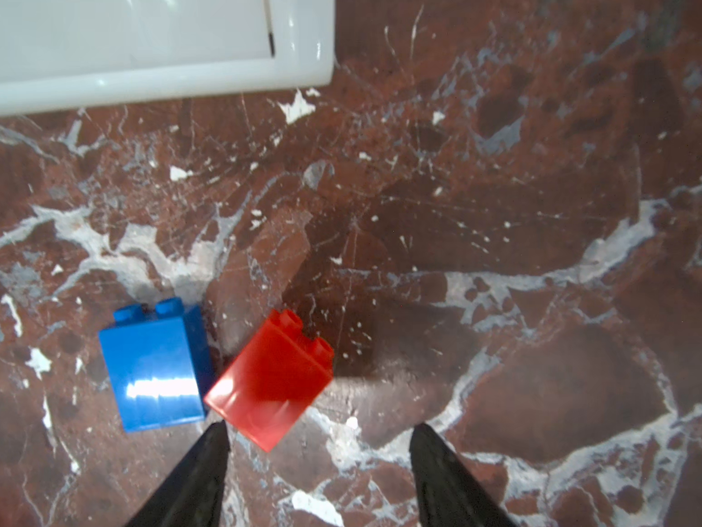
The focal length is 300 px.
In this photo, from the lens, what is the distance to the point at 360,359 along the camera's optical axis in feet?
0.422

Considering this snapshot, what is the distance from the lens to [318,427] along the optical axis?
131 millimetres

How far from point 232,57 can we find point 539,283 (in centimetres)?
13.2

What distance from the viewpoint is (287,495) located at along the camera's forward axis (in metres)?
0.135

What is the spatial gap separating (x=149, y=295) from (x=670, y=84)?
21.0cm

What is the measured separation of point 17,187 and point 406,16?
0.512 ft

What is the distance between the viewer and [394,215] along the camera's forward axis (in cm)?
12.1

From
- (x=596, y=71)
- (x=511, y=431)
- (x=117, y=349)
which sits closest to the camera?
(x=117, y=349)

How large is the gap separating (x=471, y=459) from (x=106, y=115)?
19.7cm

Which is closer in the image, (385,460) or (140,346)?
(140,346)

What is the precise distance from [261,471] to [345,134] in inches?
5.38

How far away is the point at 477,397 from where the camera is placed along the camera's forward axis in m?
0.137

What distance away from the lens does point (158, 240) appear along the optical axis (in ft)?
0.366

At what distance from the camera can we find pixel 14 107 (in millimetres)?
73

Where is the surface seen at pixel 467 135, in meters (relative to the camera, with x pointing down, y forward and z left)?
(-0.045, 0.119, -0.043)

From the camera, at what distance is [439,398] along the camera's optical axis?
135 mm

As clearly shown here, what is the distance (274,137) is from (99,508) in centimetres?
17.0

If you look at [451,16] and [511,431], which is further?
[511,431]

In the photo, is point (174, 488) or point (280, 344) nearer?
point (174, 488)

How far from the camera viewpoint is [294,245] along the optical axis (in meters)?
0.118

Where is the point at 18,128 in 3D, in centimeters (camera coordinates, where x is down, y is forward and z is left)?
(-4.7, 9.9, 12.3)

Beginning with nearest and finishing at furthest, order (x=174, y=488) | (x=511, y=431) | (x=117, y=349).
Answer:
(x=174, y=488)
(x=117, y=349)
(x=511, y=431)

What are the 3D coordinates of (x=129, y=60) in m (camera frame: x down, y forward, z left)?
(-0.048, 0.071, 0.056)
